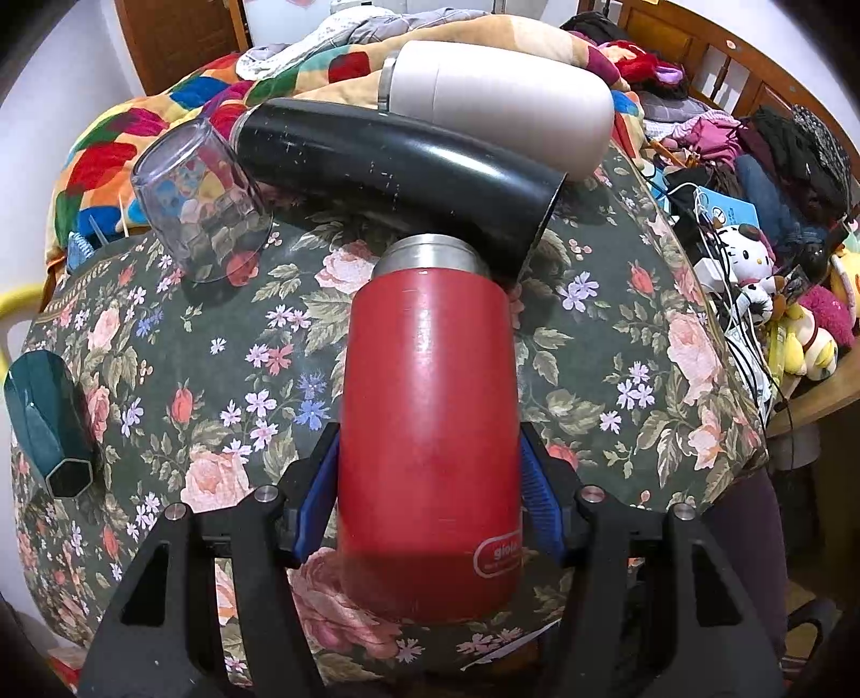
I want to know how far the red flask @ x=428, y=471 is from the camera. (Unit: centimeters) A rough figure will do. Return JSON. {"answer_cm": 8}
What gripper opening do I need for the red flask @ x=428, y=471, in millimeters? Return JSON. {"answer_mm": 54}
